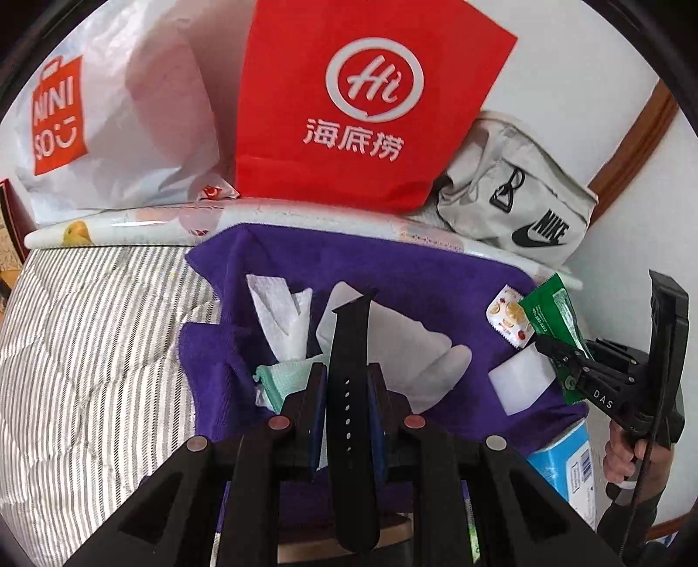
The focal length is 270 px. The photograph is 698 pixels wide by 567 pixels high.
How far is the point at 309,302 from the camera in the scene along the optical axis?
7.46 inches

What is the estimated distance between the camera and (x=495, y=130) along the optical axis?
23.2 cm

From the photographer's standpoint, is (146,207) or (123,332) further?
(146,207)

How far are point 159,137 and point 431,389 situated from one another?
28.6 cm

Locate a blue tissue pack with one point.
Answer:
[567, 467]

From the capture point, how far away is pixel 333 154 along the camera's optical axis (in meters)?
0.236

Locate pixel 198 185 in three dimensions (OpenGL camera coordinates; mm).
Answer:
(-144, 116, -218)

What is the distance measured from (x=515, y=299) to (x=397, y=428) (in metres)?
0.284

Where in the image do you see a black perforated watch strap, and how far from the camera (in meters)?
[351,349], 0.124 meters

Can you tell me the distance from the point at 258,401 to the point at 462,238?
269mm

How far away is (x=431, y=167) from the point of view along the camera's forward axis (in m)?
0.260

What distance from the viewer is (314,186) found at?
0.268 meters

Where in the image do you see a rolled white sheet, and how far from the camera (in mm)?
(131, 227), 173 mm

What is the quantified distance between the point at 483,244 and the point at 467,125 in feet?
0.477

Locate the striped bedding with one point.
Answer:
[87,327]

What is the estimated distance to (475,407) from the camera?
0.206m

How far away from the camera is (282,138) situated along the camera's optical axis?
0.705ft

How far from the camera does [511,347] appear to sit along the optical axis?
0.259 m

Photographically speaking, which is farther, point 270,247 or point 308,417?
point 270,247

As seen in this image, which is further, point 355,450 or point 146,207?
point 146,207

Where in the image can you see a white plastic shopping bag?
(109, 127)

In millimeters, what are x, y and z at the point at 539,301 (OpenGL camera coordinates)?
(186, 2, -207)

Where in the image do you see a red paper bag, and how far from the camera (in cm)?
(371, 100), 18.8 cm
